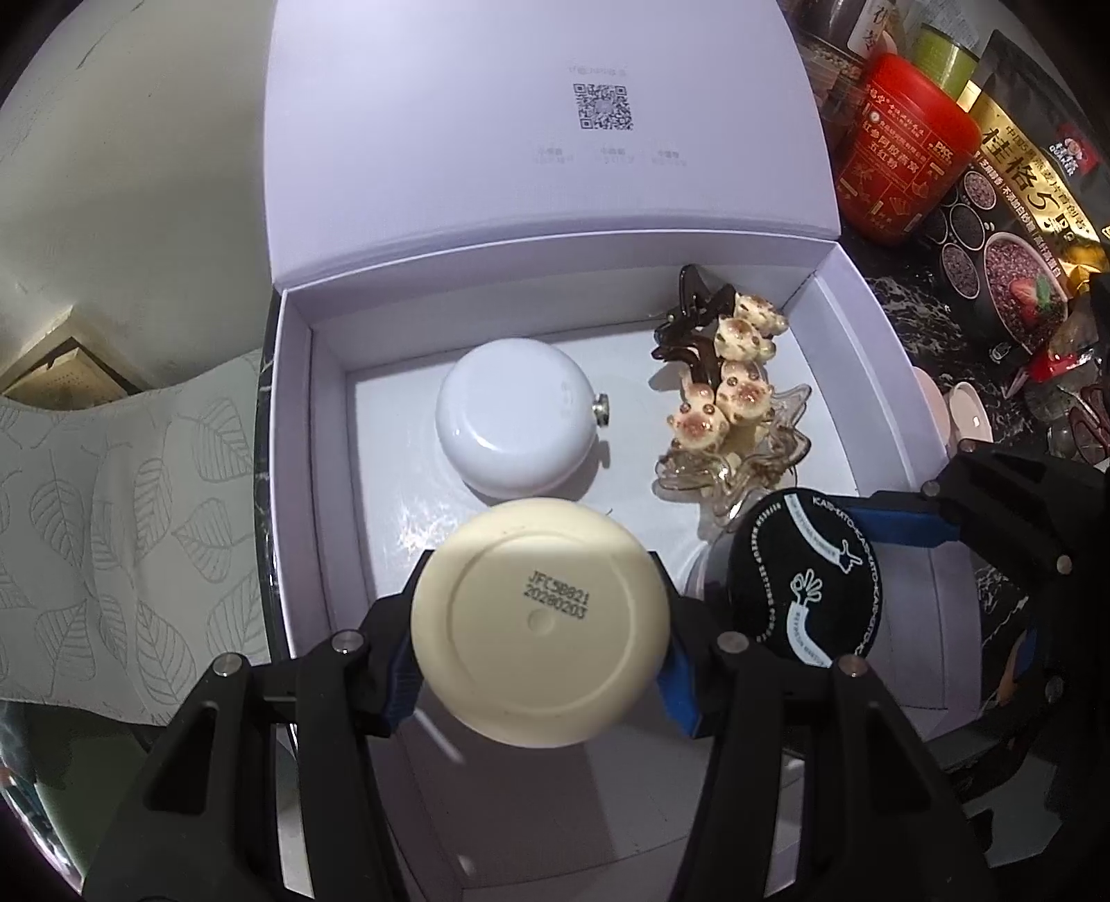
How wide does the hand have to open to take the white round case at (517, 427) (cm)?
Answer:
4.8
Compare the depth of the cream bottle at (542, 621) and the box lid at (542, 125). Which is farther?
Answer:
box lid
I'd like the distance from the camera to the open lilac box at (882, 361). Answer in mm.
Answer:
136
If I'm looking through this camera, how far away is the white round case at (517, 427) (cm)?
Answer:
11.8
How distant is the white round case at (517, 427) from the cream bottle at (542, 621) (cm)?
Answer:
5.8
